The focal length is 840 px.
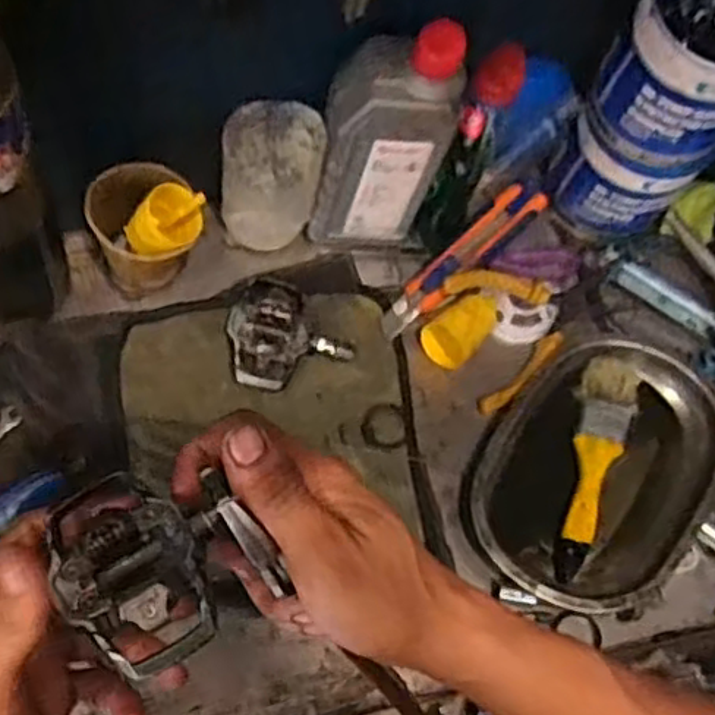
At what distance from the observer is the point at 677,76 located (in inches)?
24.90

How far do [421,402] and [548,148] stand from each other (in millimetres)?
219

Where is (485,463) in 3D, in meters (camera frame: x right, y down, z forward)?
(0.094, 0.086, 0.671)

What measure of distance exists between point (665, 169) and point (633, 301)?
0.102 m

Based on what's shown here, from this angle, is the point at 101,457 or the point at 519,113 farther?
the point at 519,113

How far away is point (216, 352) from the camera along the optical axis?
646 mm

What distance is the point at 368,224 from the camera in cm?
69.6

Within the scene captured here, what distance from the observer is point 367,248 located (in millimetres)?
722

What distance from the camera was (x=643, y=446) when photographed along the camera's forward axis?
2.242 feet

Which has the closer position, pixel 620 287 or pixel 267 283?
pixel 267 283

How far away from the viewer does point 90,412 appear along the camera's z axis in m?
0.630

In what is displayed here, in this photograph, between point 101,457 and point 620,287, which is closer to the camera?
point 101,457

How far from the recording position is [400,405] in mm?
666

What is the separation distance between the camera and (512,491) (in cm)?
66.8

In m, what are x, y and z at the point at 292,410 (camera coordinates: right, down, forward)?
(-0.052, 0.043, 0.641)

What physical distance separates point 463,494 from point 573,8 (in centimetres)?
32.9

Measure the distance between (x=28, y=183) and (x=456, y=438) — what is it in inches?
14.13

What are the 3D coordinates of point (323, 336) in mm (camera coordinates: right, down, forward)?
(-30, -11, 661)

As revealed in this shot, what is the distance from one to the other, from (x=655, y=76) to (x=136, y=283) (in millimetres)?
383

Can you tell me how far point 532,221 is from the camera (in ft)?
2.477

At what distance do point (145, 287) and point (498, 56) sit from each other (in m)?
0.295
